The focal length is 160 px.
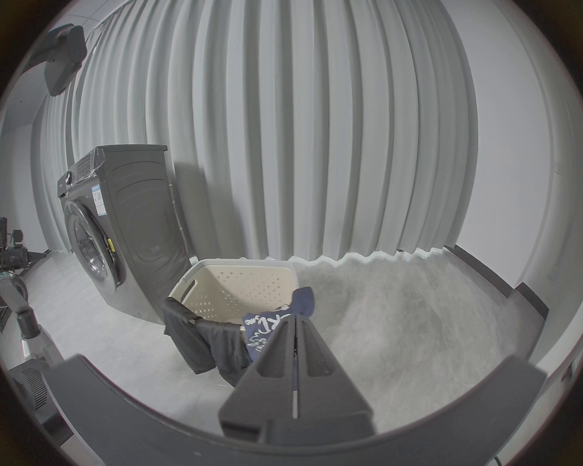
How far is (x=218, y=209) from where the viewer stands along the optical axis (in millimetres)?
924

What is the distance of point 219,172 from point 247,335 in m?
0.865

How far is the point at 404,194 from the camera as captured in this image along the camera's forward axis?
917 millimetres

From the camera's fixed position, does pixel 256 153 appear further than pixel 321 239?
No

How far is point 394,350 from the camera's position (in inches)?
19.69

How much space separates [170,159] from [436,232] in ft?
6.714

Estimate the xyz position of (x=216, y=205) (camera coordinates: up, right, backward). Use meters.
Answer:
(0.163, -0.457, -0.908)

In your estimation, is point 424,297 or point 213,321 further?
point 424,297

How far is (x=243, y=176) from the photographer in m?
0.844

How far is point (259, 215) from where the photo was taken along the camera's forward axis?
3.219ft

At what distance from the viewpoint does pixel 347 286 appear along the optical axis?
89.6cm

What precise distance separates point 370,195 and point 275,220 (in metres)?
0.631

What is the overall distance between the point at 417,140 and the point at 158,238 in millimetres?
1546

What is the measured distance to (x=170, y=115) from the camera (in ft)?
2.145

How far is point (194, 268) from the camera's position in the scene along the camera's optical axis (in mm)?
515

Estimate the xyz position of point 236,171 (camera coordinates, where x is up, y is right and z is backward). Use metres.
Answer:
(0.362, -0.330, -0.878)

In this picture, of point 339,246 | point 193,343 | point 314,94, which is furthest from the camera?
point 339,246

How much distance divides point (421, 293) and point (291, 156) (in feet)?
3.726

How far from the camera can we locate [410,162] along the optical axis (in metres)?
0.825

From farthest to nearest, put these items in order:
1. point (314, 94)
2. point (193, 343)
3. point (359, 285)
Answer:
point (359, 285) > point (314, 94) > point (193, 343)

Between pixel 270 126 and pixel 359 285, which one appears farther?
pixel 359 285

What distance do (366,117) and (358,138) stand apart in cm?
16.0

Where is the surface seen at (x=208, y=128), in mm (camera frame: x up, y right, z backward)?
(579, -460, -720)
